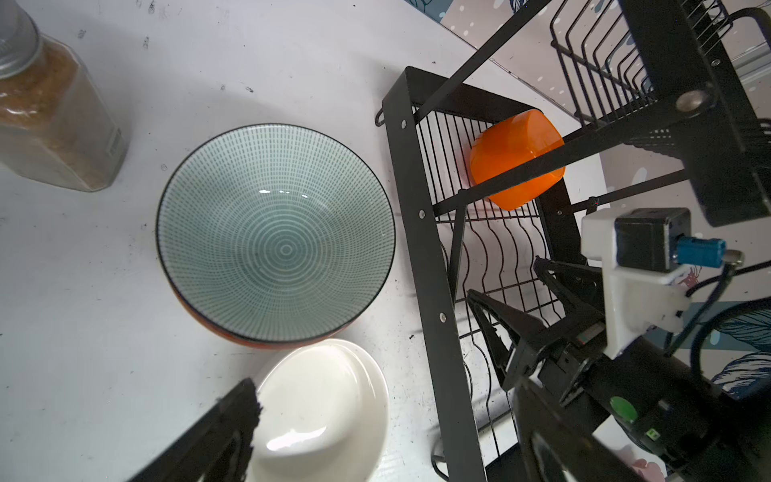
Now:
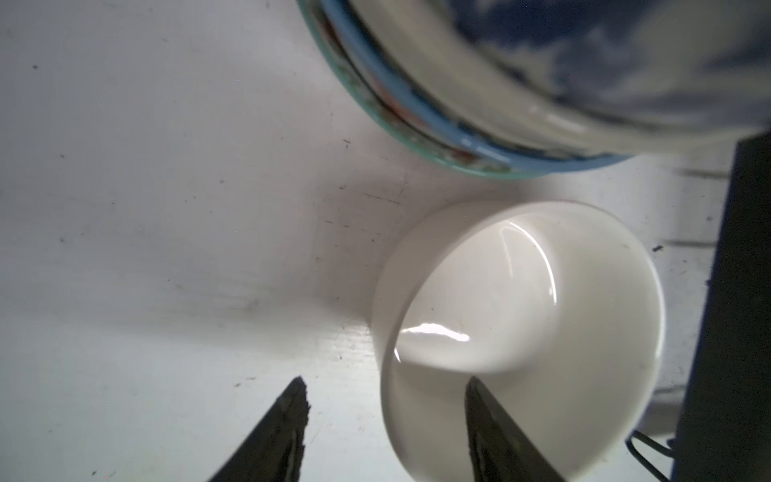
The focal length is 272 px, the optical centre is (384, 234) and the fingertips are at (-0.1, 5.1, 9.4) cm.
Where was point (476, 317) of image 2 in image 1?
[311, 410]
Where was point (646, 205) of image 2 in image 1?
[398, 316]
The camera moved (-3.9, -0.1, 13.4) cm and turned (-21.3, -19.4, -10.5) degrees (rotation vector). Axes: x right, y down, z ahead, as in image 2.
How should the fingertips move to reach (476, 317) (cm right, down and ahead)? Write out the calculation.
Same point in image 1: (311, 410)
Lens distortion: small
With the camera's turn undone = (311, 410) rotated by (21.3, 19.4, 10.5) degrees = (392, 280)
Shift in x = 392 - 476 = -84 px
Pixels from centre = 392 - 384 = 8 px
Depth = (focal length * move right - pixels from centre * move ahead) / shift = (272 * (-3.9) - 8 * 13.4) / (-84) = (-1060.8 - 107.2) / (-84) = -1168 / (-84) = 13.9 cm
Right of the camera ≈ 4.8 cm
Down from the camera ≈ 4.0 cm
Offset = (right, down, depth) - fingertips = (4.8, 4.0, 13.9) - (-0.1, 5.1, 9.4) = (4.9, -1.1, 4.5) cm
Would closing now pinch that exact spot? no
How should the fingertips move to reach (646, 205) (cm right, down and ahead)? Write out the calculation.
Same point in image 1: (398, 316)
Lens distortion: small
With the camera's turn undone = (398, 316) rotated by (21.3, 19.4, 10.5) degrees = (487, 224)
Shift in x = 487 - 646 = -159 px
Pixels from centre = 487 - 384 = 103 px
Depth = (focal length * move right - pixels from centre * move ahead) / shift = (272 * (-3.9) - 103 * 13.4) / (-159) = (-1060.8 - 1380.2) / (-159) = -2441 / (-159) = 15.4 cm
Right of the camera = (x - centre x) * depth / focal length = (646 - 384) * 15.4 / 272 = 14.8 cm
Down from the camera = (y - centre y) * depth / focal length = (205 - 234) * 15.4 / 272 = -1.6 cm
Offset = (right, down, depth) - fingertips = (14.8, -1.6, 15.4) - (-0.1, 5.1, 9.4) = (14.9, -6.7, 6.0) cm
Would closing now pinch that exact spot? no
